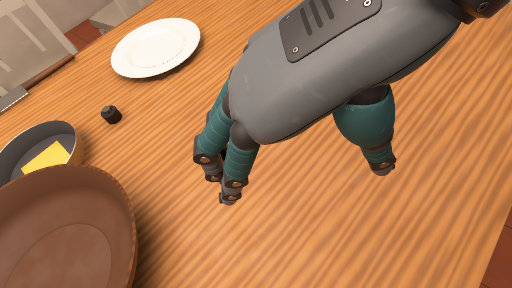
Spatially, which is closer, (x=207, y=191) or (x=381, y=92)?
(x=381, y=92)

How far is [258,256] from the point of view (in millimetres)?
452

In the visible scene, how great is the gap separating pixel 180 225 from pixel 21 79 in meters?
1.474

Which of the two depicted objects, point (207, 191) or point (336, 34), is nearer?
point (336, 34)

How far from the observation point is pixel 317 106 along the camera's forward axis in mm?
114

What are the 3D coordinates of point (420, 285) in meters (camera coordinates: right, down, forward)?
(0.239, 0.205, 0.394)

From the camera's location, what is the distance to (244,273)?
1.448 ft

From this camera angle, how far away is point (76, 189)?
1.773ft

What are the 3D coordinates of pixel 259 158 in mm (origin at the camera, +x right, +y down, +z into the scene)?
(7, 30, 558)

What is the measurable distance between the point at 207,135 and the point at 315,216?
0.362 meters

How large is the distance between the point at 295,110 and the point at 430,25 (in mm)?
56

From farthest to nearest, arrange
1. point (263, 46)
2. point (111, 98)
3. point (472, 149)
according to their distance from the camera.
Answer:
point (111, 98), point (472, 149), point (263, 46)

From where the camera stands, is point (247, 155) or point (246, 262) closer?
point (247, 155)

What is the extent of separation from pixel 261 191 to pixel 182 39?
571mm

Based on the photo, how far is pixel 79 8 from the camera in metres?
2.890

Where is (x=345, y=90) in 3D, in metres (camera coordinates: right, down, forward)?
(0.036, -0.021, 0.109)

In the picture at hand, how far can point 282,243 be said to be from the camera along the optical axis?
1.501 feet

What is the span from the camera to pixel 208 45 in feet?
2.639

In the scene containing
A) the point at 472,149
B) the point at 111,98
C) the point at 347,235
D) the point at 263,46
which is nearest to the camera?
the point at 263,46

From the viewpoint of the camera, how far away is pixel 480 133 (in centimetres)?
50.9

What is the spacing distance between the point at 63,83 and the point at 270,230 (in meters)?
0.772

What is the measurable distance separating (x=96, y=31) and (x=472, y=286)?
11.139 ft

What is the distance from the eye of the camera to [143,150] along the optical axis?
2.036ft
